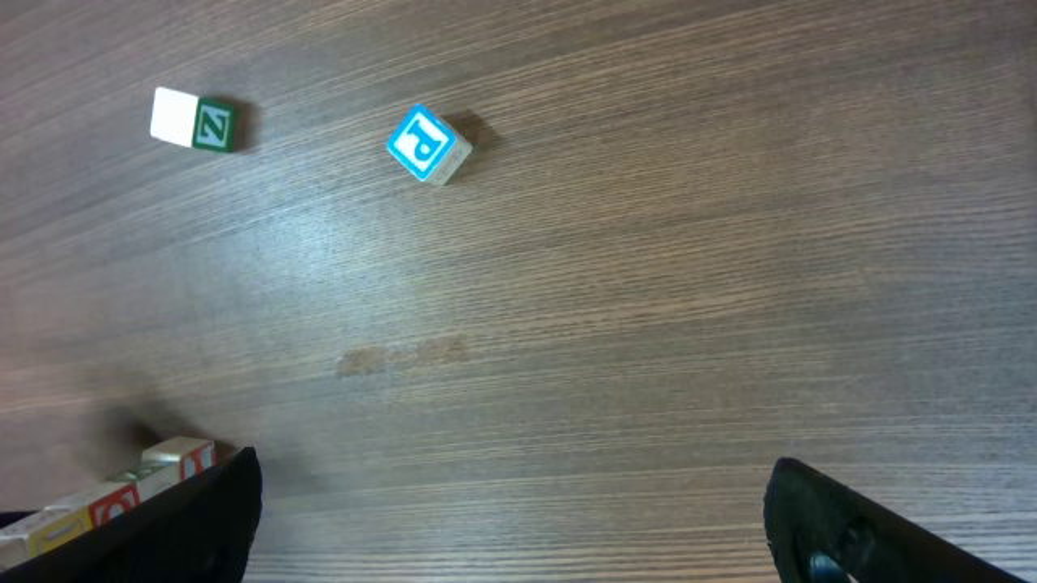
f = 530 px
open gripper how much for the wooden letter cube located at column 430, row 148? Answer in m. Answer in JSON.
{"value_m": 0.037}

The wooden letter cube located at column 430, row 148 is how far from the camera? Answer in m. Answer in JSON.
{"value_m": 0.273}

